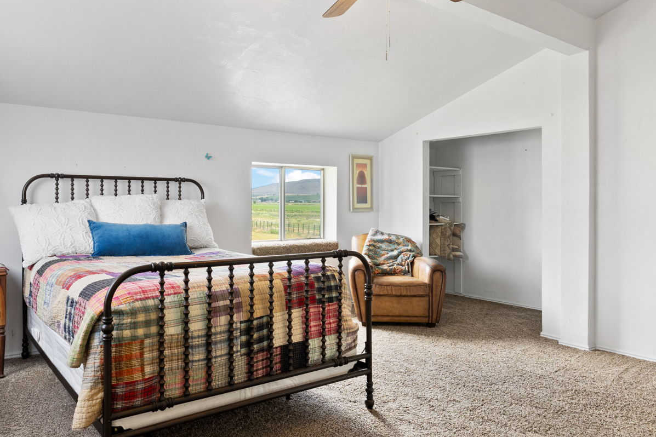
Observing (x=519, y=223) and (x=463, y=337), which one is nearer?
(x=463, y=337)

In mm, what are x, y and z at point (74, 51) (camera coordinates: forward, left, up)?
(3034, 1655, 1091)

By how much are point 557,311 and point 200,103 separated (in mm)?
3419

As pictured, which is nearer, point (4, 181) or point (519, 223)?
point (4, 181)

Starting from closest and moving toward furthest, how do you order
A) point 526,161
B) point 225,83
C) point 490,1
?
1. point 490,1
2. point 225,83
3. point 526,161

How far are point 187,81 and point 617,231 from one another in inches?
134

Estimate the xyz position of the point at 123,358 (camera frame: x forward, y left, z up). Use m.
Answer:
(1.94, 0.83, -0.57)

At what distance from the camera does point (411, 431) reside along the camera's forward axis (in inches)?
100

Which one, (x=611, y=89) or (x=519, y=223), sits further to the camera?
(x=519, y=223)

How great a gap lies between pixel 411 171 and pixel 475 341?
2.10 metres

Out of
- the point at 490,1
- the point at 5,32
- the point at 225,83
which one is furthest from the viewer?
the point at 225,83

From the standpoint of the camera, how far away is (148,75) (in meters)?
3.48

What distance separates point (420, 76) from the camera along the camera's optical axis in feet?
14.8

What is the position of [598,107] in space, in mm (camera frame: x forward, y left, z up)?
(4088, -2027, 857)

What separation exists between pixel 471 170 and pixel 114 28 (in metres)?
4.35

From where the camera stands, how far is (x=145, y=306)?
201 cm

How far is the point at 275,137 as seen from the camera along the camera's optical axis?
5.08 meters

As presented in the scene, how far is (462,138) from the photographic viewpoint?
5974 mm

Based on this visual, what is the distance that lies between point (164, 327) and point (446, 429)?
150cm

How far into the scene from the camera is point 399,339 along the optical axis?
4198mm

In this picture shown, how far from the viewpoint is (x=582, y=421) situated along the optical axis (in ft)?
9.06

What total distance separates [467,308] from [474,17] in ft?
10.1

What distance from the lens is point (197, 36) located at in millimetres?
3188
